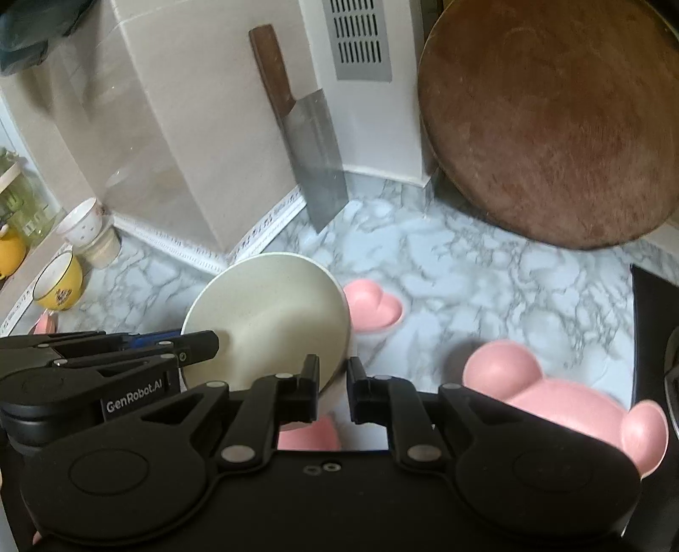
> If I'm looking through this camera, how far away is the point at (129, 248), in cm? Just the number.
56.0
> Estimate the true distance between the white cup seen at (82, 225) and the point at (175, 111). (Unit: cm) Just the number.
39.7
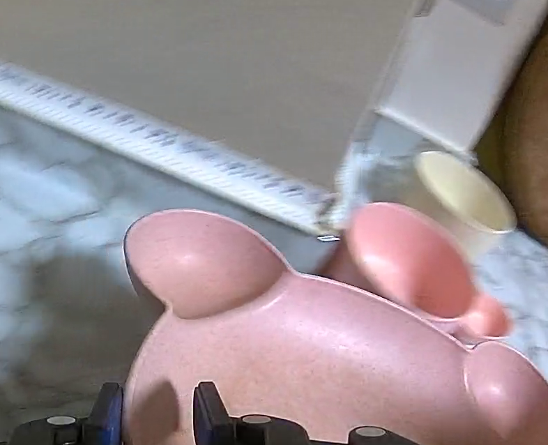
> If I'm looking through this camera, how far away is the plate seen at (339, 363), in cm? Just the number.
22.6
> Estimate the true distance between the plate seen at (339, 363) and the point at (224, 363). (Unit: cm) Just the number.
5.6
